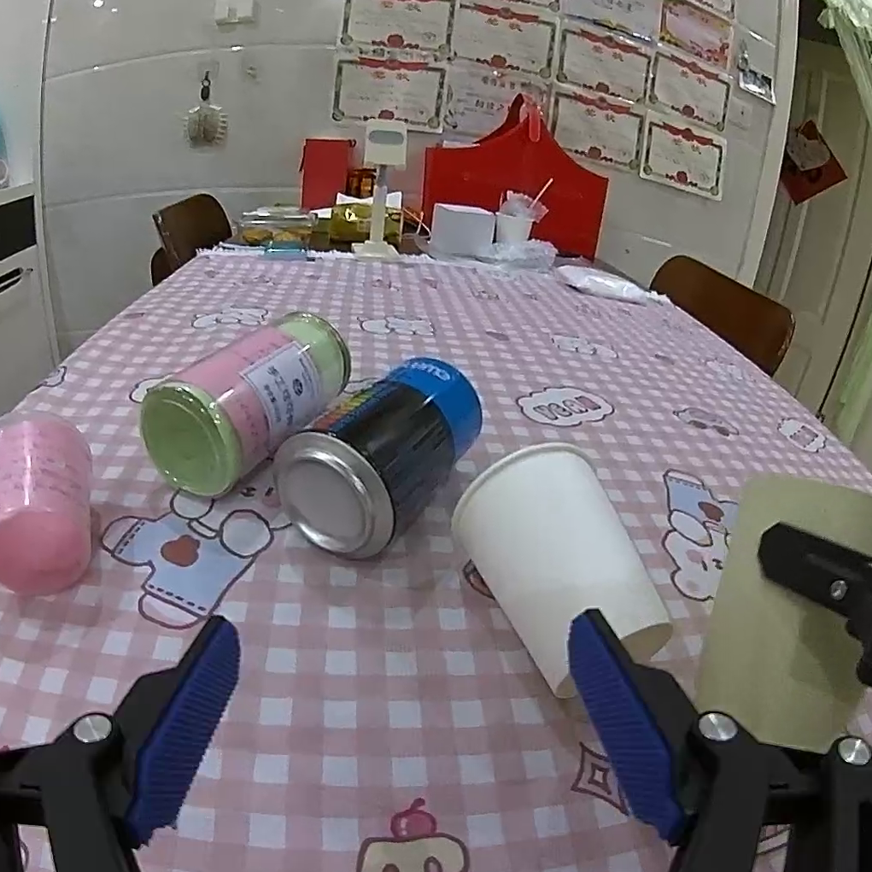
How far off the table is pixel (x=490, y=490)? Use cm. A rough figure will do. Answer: 6 centimetres
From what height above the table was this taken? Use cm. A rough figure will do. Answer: 18 centimetres
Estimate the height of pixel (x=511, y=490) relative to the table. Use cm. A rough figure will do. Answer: 6 centimetres
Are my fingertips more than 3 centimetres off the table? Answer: yep
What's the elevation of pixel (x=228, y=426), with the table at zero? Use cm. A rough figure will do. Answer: 5 centimetres
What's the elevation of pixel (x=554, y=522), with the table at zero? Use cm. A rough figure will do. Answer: 6 centimetres
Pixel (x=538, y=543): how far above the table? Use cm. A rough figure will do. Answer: 5 centimetres
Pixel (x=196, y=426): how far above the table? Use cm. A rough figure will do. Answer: 5 centimetres
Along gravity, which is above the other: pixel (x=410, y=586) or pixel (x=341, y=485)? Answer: pixel (x=341, y=485)
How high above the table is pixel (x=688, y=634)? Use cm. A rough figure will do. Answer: 0 centimetres
